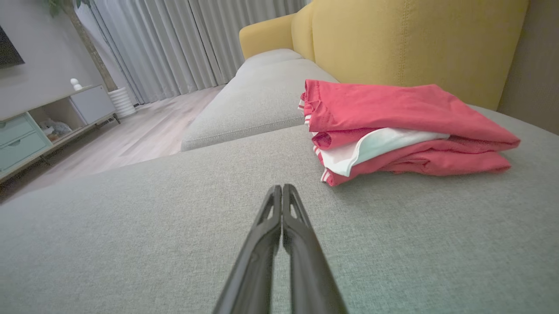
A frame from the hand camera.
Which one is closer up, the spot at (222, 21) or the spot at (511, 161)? The spot at (511, 161)
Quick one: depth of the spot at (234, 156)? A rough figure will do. 340mm
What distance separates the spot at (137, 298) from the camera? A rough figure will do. 171mm
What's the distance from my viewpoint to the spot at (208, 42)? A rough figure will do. 3130mm
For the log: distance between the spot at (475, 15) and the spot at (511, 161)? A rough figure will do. 406mm
